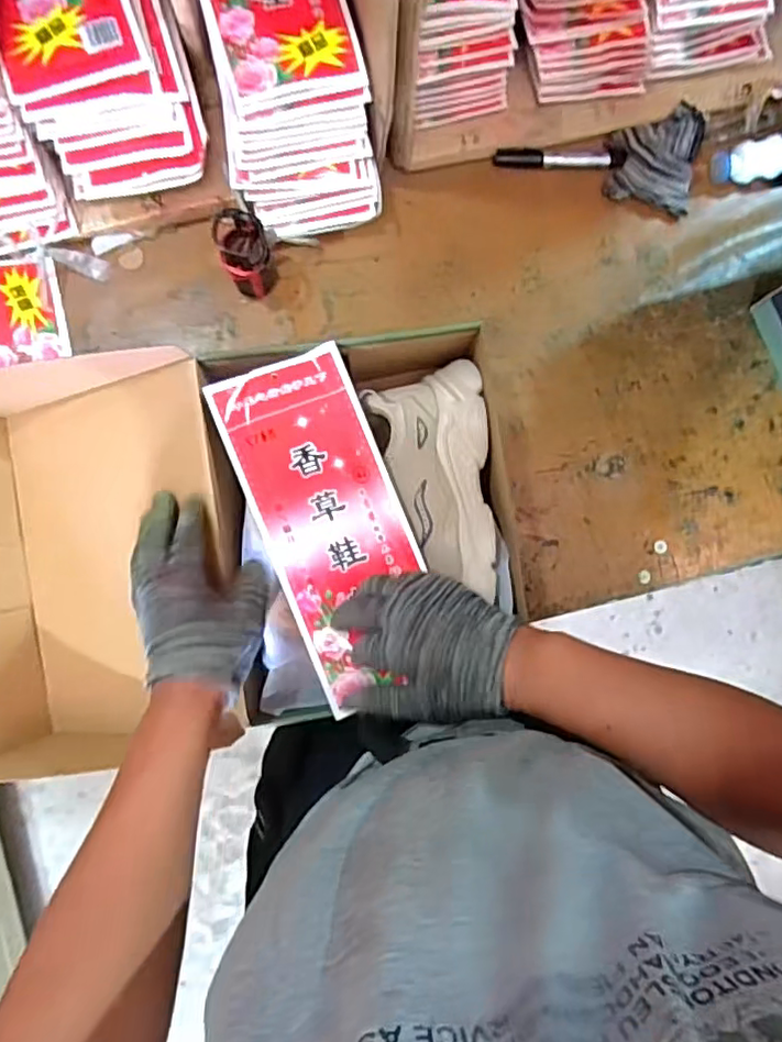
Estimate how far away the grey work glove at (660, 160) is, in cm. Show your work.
Edge pixels: (679, 103), (679, 219)
Actual size across the view: about 12.6 cm
Apparent size = 219 - 103 = 116 px
Focal length: about 640 px
Distance = focal length * actual size / apparent size = 640 * 12.6 / 116 = 69.5 cm
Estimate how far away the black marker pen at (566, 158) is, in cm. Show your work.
Edge pixels: (491, 157), (624, 160)
Actual size across the view: about 14.5 cm
Apparent size = sqrt((624 - 491)^2 + (160 - 157)^2) = 133 px
Distance = focal length * actual size / apparent size = 640 * 14.5 / 133 = 69.8 cm
